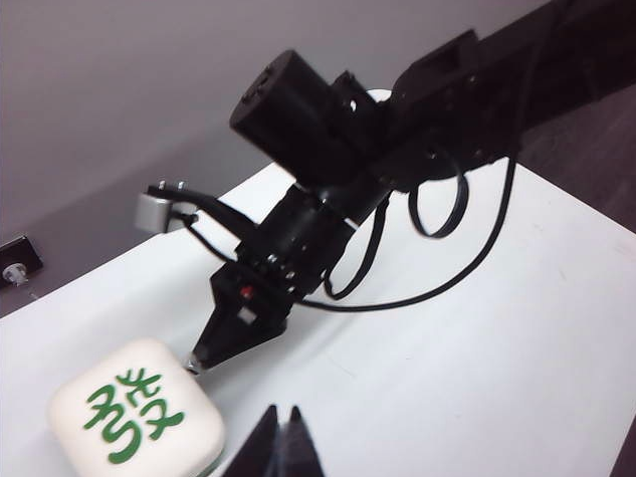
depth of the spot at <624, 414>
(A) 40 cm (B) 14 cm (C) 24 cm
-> (A)
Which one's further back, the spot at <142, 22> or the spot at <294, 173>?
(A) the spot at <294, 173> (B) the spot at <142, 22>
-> (B)
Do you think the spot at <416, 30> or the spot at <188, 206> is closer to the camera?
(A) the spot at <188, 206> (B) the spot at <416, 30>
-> (A)
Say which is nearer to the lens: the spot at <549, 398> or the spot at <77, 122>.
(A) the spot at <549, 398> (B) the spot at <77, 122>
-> (A)
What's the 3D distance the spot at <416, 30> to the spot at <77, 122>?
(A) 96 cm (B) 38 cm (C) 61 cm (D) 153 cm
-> (A)
